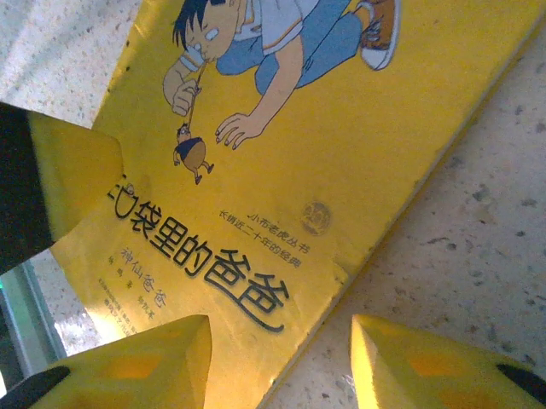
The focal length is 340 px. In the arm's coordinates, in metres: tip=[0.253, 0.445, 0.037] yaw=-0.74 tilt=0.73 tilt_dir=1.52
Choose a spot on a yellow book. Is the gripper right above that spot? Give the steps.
Yellow book: pixel (279, 127)
Going straight down, the gripper lands at: (292, 325)
Offset right in the picture ≈ -0.003 m
Offset up in the picture ≈ 0.061 m
Picture right, in the arm's axes = (cos(yaw), sin(yaw)) = (cos(-0.74), sin(-0.74)) = (0.738, -0.674)
Picture up, in the arm's axes = (-sin(yaw), cos(yaw)) = (0.674, 0.738)
Move = offset right · picture right + offset up · picture up = -0.003 · (0.738, -0.674) + 0.061 · (0.674, 0.738) = (0.039, 0.047) m
Goal = tip + move = (0.253, 0.445) + (0.039, 0.047) = (0.292, 0.492) m
Distance to move = √(0.039² + 0.047²) = 0.061 m
Lined up (within 0.02 m)? 0.061 ≥ 0.02, so no
